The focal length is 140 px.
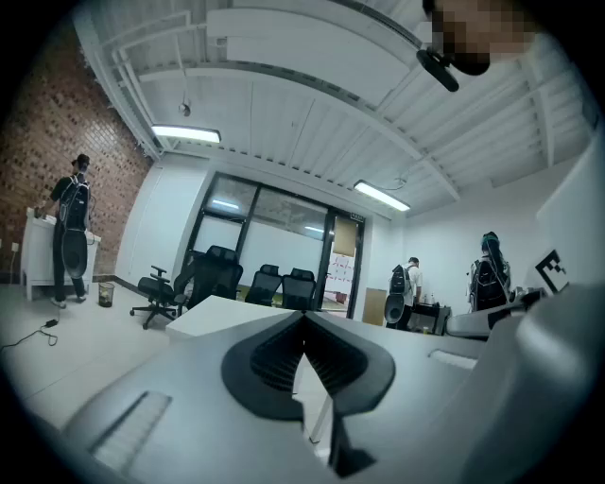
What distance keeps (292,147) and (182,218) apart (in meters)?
2.21

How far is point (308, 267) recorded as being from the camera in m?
2.87

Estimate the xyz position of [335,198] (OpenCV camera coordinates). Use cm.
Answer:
(70.4, -90.6, 295.6)

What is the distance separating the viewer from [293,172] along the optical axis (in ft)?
8.69

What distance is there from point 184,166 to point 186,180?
338 mm

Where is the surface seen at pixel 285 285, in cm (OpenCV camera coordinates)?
(-24.1, 64.1, 192.4)

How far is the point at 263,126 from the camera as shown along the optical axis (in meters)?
1.75

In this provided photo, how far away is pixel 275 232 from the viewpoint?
2808 millimetres

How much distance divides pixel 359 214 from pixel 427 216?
5.193 ft

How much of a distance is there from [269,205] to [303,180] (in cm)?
86.2

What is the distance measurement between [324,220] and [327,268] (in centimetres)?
107.4

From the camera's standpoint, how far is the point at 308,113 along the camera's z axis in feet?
4.85

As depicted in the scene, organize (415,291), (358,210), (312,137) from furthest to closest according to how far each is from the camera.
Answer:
1. (358,210)
2. (415,291)
3. (312,137)

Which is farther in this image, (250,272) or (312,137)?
(250,272)

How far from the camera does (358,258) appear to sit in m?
3.19

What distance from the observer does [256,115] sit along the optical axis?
1.57 m

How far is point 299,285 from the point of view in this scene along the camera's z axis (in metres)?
1.99

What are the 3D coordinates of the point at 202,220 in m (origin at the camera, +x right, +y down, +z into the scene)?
(-1.911, -0.372, 2.407)

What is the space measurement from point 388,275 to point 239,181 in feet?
12.76

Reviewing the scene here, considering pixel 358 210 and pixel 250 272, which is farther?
pixel 358 210

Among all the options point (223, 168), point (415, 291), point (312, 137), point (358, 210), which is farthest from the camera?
point (358, 210)

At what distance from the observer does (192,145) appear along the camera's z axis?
213.0cm
